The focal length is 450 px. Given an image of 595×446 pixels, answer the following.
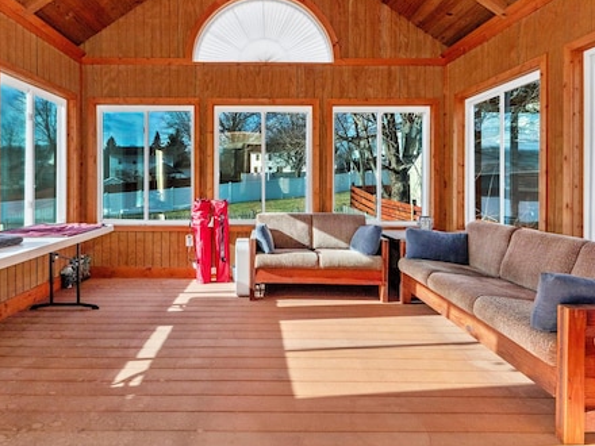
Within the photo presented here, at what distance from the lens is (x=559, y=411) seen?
246cm

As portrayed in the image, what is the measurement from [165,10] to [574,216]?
5.23 m

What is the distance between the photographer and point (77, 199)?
5624mm

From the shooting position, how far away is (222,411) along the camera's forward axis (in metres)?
2.53

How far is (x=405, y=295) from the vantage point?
191 inches

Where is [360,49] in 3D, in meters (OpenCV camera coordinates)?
(0.84, -2.36, 6.03)

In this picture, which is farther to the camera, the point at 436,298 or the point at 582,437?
the point at 436,298

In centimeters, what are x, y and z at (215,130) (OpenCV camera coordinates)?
(-112, -126, 591)

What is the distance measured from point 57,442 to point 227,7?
5.49 m

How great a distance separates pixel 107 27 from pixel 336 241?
4.15m

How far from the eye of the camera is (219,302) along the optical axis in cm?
475

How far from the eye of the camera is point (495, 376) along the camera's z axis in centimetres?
318

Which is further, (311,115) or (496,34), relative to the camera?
(311,115)

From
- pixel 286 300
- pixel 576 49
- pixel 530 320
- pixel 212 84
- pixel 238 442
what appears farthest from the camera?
pixel 212 84

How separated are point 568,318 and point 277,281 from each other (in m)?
2.96

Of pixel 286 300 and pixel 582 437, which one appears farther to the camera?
pixel 286 300

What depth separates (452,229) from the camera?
614 centimetres

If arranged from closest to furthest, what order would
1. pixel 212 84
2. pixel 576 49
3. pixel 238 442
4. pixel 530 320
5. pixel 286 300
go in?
pixel 238 442 → pixel 530 320 → pixel 576 49 → pixel 286 300 → pixel 212 84

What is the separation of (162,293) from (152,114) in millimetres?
2471

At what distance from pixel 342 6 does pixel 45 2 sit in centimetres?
372

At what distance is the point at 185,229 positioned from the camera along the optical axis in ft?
19.5

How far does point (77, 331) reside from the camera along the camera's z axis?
146 inches

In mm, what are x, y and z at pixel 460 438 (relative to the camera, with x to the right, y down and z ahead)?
(793, 1061, 2423)
